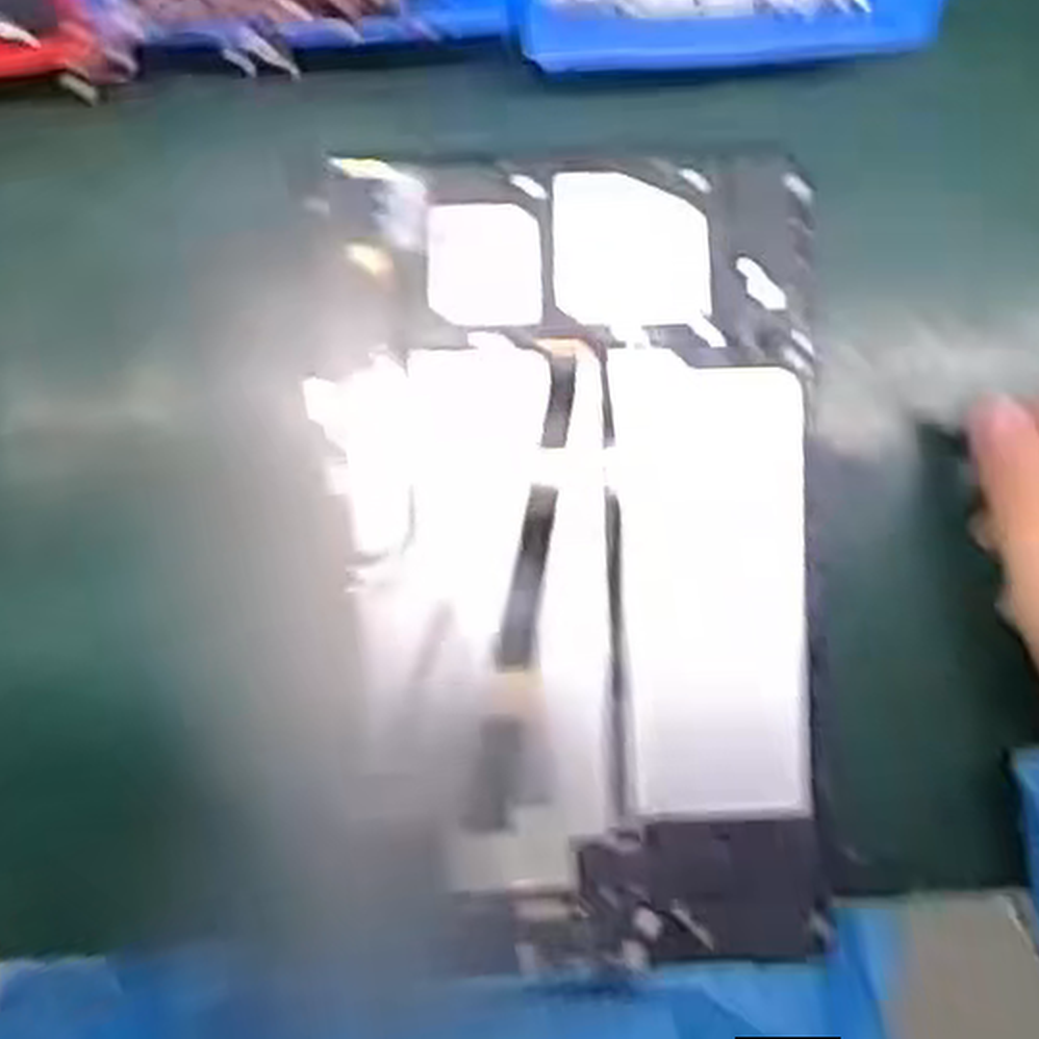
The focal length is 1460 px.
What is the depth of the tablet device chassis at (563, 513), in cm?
44.3
